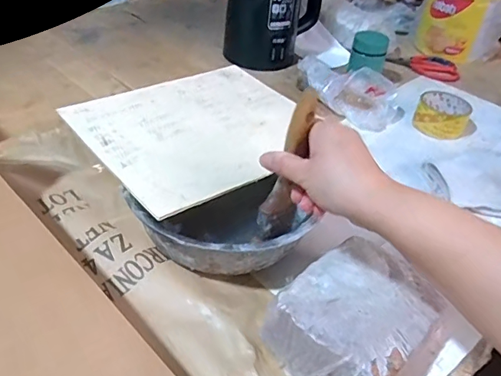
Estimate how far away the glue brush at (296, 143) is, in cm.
42.0
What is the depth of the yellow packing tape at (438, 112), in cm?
79.2
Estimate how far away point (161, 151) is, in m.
0.564
